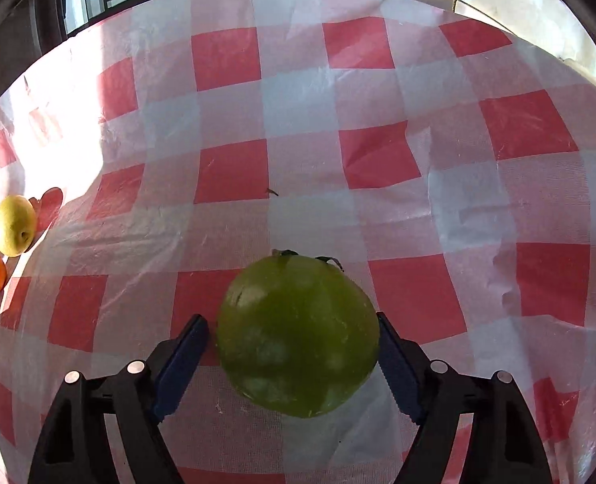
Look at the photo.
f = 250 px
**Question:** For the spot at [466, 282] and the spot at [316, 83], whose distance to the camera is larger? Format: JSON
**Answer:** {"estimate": "spot at [316, 83]"}

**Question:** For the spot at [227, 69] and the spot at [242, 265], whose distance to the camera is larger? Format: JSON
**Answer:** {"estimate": "spot at [227, 69]"}

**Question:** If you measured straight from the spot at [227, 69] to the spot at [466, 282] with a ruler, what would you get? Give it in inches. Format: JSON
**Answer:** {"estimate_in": 9.3}

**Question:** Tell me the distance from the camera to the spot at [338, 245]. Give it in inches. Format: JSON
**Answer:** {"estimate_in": 5.8}

